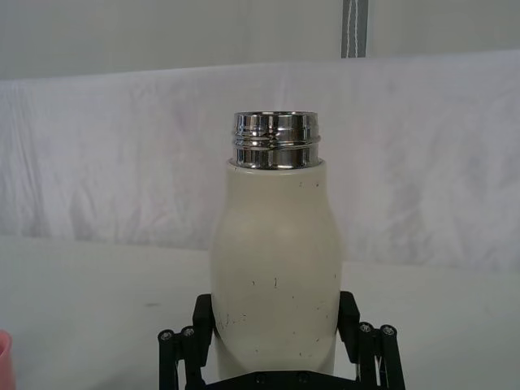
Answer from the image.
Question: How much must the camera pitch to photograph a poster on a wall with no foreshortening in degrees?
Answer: 14°

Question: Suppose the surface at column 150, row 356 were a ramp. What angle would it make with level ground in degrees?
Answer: 0°

